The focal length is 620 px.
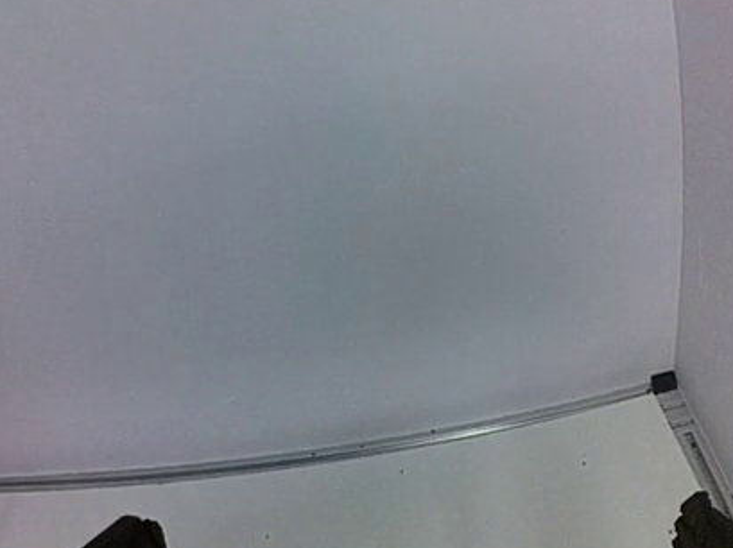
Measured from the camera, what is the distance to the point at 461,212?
58.9 centimetres

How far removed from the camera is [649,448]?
1.976 feet

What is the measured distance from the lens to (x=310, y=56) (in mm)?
512

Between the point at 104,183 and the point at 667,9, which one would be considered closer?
the point at 667,9

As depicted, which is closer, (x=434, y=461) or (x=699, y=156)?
(x=699, y=156)

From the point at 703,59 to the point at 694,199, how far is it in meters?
0.14

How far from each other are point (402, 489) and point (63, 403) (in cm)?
47.4

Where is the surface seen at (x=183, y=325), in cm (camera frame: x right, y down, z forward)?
(-20.8, 5.9, 68.1)

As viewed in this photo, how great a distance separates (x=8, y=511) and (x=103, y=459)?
0.17m

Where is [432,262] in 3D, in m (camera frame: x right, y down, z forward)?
(0.067, -0.012, 0.622)

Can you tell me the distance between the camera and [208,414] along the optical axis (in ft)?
2.49

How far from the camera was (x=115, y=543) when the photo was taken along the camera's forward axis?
0.09m

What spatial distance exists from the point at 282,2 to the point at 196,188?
0.20m

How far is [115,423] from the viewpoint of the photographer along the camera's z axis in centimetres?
78.2

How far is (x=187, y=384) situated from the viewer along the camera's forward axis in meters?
0.73

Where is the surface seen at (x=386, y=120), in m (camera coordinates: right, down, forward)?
(0.017, -0.138, 0.542)

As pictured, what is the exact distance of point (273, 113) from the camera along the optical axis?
542mm

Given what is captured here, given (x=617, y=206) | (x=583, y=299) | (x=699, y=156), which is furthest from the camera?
(x=583, y=299)

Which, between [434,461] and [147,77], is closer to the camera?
[147,77]

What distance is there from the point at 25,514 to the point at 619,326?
32.26 inches

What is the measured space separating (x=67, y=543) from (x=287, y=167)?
21.84 inches

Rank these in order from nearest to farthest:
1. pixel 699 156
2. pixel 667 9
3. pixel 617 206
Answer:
pixel 667 9 → pixel 699 156 → pixel 617 206

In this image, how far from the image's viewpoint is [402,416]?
0.74m
